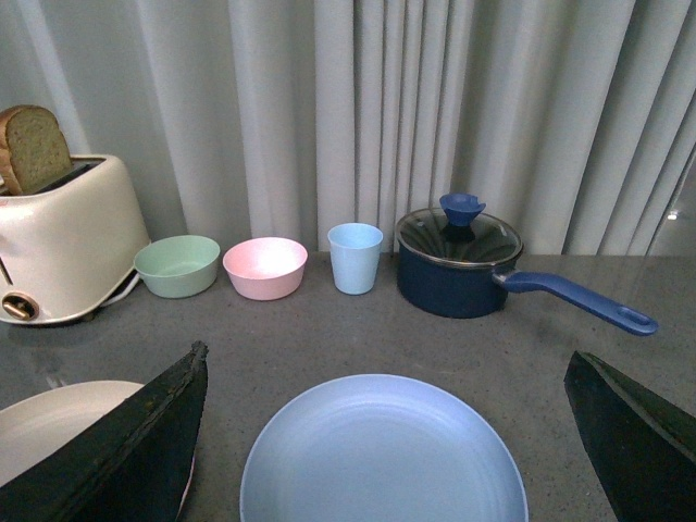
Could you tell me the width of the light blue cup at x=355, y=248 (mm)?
About 65 mm
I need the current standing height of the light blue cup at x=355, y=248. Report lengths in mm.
About 78 mm
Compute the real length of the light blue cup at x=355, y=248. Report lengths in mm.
About 101 mm
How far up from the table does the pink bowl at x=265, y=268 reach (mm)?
About 42 mm
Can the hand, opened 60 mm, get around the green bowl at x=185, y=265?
No
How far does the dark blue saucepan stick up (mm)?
About 131 mm
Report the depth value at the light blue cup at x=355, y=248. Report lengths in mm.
About 564 mm
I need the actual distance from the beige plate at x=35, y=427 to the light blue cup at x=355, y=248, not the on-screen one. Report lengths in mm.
About 381 mm
